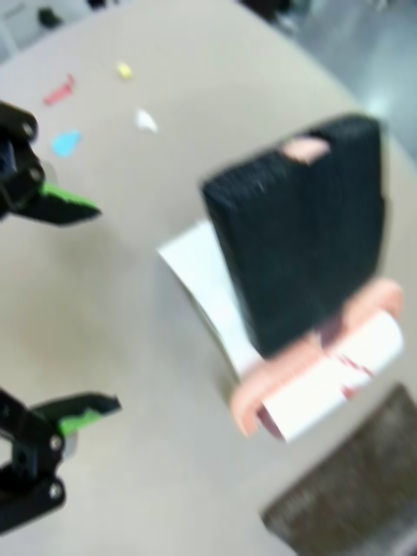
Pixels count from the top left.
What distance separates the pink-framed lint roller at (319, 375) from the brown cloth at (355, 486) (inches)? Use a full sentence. A string stretched from the pink-framed lint roller at (319, 375) to the brown cloth at (355, 486) would measure 5.4 in.
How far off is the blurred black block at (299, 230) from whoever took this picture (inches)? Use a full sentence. The blurred black block at (299, 230) is at a depth of 4.0 in.
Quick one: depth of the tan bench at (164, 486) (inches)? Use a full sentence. The camera's distance to the tan bench at (164, 486) comes out to 8.1 in.
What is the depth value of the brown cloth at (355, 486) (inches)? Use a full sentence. Looking through the camera, the brown cloth at (355, 486) is about 8.0 in away.
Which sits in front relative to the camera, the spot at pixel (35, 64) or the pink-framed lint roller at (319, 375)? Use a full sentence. Of the spot at pixel (35, 64) and the pink-framed lint roller at (319, 375), the lower depth value goes to the pink-framed lint roller at (319, 375).
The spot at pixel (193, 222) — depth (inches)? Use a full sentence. The spot at pixel (193, 222) appears at a camera distance of 9.5 in.
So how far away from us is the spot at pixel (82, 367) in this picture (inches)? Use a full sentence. The z-distance from the camera to the spot at pixel (82, 367) is 8.6 in.
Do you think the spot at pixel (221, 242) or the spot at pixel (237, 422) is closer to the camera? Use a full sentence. Depth-wise, of the spot at pixel (221, 242) and the spot at pixel (237, 422), the nearer is the spot at pixel (221, 242).
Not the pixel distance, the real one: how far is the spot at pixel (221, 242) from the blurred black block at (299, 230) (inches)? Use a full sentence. The 3D distance between the spot at pixel (221, 242) and the blurred black block at (299, 230) comes to 1.0 in.
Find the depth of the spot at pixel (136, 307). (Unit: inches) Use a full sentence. The range from the camera to the spot at pixel (136, 307) is 9.0 in.
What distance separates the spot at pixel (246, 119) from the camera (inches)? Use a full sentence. In camera coordinates, the spot at pixel (246, 119) has a depth of 10.2 in.
